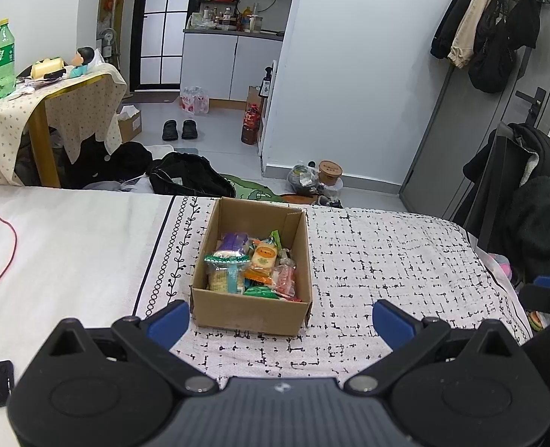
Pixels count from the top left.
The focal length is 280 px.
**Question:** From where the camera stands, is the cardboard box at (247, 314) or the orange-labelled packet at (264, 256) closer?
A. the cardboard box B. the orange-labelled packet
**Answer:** A. the cardboard box

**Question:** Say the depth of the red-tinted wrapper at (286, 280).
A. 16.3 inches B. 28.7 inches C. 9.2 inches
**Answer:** A. 16.3 inches

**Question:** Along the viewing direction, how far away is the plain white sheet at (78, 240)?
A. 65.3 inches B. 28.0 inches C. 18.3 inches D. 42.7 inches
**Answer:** C. 18.3 inches

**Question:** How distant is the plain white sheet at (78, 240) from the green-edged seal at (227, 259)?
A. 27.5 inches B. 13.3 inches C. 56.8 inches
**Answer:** B. 13.3 inches

